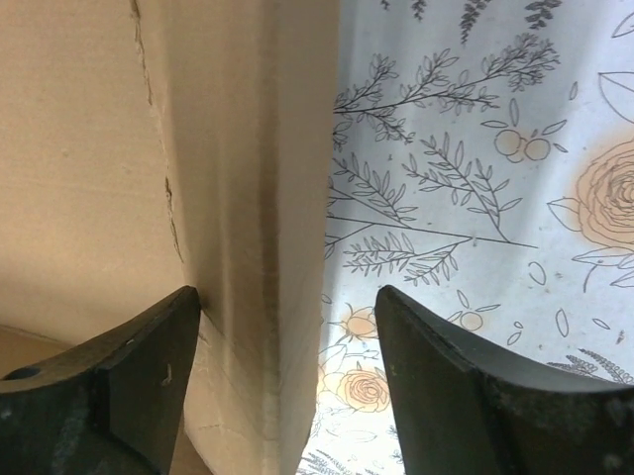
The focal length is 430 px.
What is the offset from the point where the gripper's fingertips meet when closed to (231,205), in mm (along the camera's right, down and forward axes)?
(-15, -30, -22)

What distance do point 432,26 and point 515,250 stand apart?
9.2 cm

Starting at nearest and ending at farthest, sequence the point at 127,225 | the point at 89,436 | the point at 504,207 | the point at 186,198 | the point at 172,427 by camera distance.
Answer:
the point at 89,436
the point at 172,427
the point at 186,198
the point at 504,207
the point at 127,225

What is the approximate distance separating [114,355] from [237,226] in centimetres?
5.6

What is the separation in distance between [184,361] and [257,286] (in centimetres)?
3.1

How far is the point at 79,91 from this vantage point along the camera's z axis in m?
0.179

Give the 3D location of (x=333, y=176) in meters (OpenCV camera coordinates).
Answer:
(0.007, -0.026, 0.183)

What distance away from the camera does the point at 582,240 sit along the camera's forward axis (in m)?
0.169

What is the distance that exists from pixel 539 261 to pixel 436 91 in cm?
7.9

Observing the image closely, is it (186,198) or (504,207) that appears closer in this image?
(186,198)

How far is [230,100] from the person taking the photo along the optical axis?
0.381 feet

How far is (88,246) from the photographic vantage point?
0.689 feet

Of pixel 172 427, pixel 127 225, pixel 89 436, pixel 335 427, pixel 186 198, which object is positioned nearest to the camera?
pixel 89 436

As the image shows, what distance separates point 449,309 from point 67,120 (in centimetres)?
19.0

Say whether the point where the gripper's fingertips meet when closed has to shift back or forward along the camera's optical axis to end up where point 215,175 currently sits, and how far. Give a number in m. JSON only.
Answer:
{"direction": "back", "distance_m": 0.021}

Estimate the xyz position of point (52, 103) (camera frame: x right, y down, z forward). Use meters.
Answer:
(-0.119, -0.060, 0.184)

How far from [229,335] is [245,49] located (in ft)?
0.301

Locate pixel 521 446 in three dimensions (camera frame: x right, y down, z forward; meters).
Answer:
(0.027, 0.027, 0.057)

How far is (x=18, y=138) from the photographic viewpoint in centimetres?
19.5

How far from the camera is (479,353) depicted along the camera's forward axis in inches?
3.41

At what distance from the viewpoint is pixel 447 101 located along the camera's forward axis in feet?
0.535

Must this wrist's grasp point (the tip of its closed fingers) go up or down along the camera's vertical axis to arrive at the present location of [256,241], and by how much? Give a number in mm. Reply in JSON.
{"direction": "up", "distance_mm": 19}

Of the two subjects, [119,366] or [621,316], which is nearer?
[119,366]

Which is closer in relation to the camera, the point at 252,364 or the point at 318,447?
the point at 252,364

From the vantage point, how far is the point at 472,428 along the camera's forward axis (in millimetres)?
70

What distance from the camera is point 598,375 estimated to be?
185mm

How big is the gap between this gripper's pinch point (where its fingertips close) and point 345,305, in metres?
0.060
